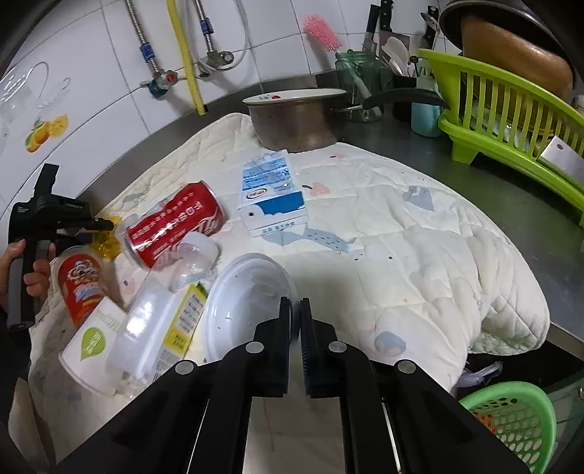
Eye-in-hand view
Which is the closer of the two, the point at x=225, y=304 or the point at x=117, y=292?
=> the point at x=225, y=304
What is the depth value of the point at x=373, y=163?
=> 11.4 inches
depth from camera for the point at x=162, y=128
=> 13.4 inches
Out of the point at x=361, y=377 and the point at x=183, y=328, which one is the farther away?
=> the point at x=183, y=328
